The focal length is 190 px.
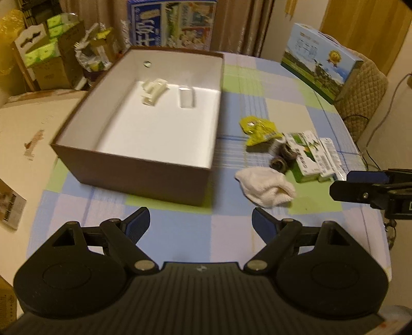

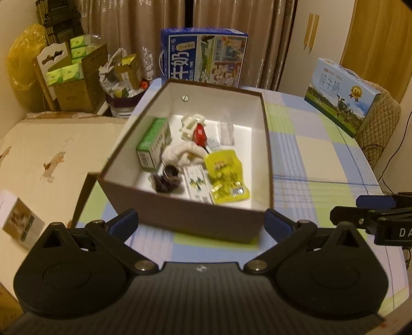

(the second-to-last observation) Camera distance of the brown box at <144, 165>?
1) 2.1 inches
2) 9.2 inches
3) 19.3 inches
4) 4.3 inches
2)
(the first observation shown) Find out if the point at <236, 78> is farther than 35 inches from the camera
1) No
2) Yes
1)
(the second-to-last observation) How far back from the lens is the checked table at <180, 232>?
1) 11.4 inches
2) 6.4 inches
1)
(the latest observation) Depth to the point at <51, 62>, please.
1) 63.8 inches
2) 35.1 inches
2)
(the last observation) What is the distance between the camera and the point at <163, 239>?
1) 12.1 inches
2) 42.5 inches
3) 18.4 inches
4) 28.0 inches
1)
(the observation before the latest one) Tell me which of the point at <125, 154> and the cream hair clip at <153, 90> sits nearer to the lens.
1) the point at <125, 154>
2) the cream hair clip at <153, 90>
1)
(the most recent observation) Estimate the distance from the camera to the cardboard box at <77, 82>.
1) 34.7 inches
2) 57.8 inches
1)
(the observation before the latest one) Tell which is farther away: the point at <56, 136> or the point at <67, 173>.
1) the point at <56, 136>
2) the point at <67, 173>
2)
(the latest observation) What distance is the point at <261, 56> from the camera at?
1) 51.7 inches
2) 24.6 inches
1)
